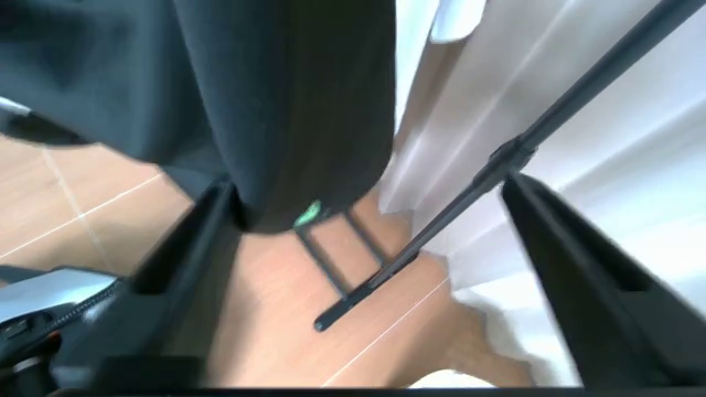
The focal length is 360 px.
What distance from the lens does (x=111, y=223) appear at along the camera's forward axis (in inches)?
42.12

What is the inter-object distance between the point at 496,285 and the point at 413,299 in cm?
29.6

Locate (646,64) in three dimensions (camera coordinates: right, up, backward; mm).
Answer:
(351, 157, -419)

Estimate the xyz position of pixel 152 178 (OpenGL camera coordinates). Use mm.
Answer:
(-638, 62, -1149)

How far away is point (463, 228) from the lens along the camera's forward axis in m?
0.97

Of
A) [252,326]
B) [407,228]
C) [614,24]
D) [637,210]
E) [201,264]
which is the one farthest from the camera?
[407,228]

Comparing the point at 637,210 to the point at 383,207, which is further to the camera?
the point at 383,207

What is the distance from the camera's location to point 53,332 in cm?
73.2

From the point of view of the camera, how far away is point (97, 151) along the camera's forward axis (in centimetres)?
115.4

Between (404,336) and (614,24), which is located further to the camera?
(404,336)

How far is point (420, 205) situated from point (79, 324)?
910 millimetres

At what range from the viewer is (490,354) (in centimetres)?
109.7

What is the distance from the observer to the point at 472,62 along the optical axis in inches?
23.61

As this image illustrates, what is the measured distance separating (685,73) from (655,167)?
0.13m

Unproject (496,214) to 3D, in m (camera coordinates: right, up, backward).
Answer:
(0.352, -0.041, -0.858)

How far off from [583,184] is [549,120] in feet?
1.26

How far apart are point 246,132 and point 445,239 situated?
103.3 cm

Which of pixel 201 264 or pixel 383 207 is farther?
pixel 383 207

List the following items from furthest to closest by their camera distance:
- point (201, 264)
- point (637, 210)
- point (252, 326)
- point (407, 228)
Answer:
point (407, 228), point (252, 326), point (637, 210), point (201, 264)

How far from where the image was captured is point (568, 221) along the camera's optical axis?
0.362 ft

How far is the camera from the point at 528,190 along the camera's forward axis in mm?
123

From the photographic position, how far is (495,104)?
2.315ft

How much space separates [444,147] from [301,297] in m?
0.60
